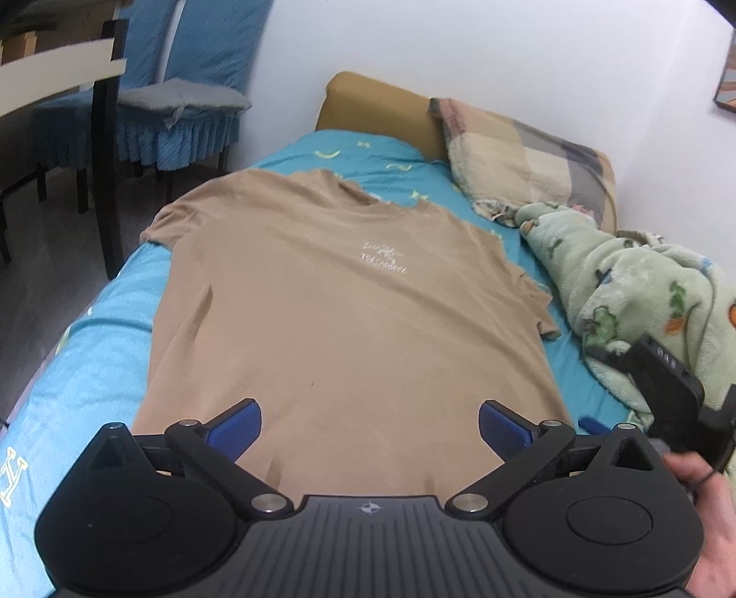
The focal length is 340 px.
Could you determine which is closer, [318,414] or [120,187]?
[318,414]

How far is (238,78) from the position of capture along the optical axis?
3.015 feet

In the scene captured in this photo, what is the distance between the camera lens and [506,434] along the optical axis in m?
0.11

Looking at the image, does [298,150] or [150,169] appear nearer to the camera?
[298,150]

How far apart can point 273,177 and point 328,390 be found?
0.34 meters

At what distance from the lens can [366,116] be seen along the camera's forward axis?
0.91 m

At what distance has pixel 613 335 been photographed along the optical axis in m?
0.45

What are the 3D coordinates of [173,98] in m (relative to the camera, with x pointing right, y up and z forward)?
(-0.551, 0.608, 0.678)

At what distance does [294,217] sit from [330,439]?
0.30 meters

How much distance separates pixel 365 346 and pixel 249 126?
117.0cm

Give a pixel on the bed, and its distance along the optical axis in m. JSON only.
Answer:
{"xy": [88, 368], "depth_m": 0.210}

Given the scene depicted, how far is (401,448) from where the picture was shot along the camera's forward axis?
10.14 inches

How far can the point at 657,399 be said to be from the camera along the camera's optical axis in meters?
0.20

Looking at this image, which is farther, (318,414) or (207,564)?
(318,414)

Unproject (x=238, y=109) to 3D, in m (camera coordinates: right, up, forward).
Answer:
(-0.433, 0.674, 0.894)

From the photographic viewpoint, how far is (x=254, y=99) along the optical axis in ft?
3.35

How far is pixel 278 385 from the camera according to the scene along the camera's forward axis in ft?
0.88

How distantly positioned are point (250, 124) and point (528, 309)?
1.17 m
